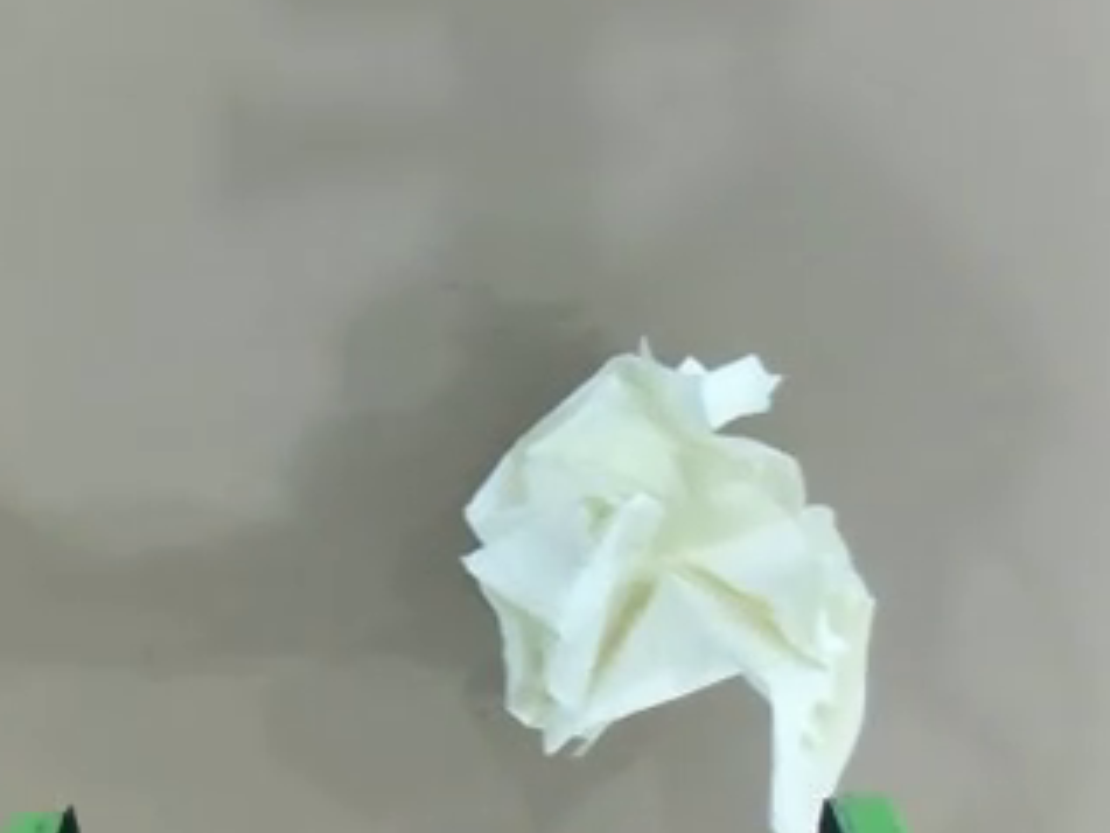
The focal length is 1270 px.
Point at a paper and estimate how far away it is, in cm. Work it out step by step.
Pixel: (656, 561)
Edges: (483, 487), (867, 641)
Size in the image = √((867 - 483)² + (641 - 487)²) = 414 px
Actual size ≈ 6.1 cm
Distance = focal length · actual size / size in the image = 1270 · 6.1 / 414 = 18.7 cm
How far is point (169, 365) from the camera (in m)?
0.195
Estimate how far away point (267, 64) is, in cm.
18.4
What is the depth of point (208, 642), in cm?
20.6
